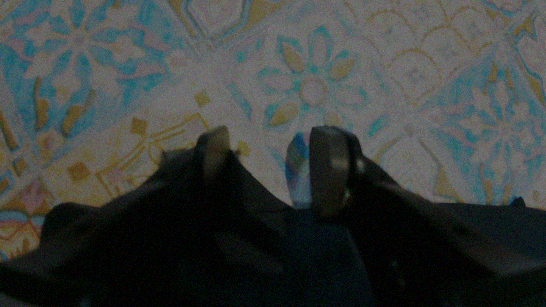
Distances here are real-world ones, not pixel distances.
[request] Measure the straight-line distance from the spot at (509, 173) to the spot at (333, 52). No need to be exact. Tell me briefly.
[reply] 13 centimeters or so.
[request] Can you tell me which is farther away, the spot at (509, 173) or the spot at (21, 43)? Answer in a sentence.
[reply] The spot at (509, 173) is farther.
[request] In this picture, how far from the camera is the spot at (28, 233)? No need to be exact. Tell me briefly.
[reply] 10 centimeters or so.
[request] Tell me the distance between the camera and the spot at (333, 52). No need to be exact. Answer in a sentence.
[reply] The camera is 13 centimeters from the spot at (333, 52).
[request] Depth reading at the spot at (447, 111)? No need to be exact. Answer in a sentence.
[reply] That's 14 centimeters.
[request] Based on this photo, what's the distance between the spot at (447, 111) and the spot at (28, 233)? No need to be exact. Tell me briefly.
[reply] Somewhere around 23 centimeters.
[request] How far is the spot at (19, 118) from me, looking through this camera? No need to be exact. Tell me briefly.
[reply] 11 centimeters.
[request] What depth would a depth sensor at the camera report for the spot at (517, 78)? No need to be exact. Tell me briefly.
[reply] Looks like 15 centimeters.
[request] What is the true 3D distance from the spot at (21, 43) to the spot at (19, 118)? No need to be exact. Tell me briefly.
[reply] Roughly 4 centimeters.
